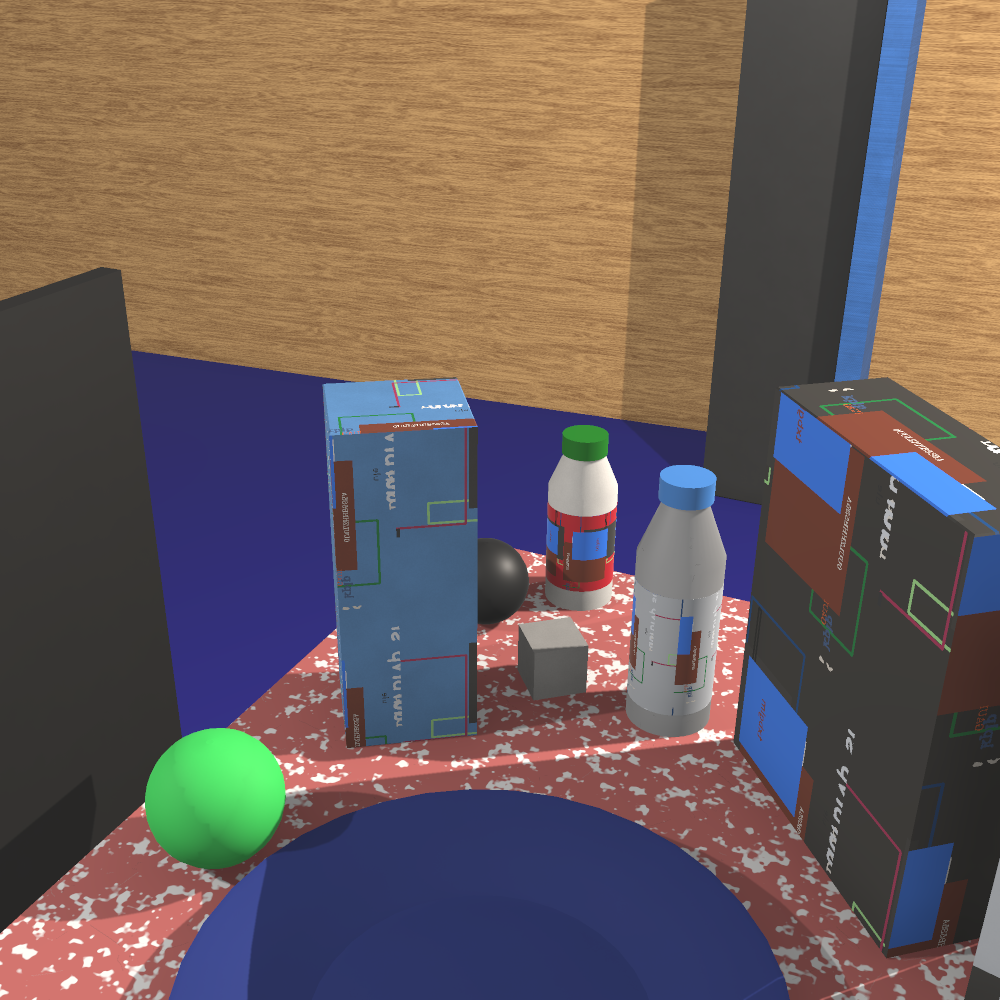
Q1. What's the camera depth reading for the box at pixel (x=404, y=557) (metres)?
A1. 0.623 m

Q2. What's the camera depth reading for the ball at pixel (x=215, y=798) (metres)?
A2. 0.550 m

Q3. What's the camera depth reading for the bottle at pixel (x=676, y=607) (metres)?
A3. 0.645 m

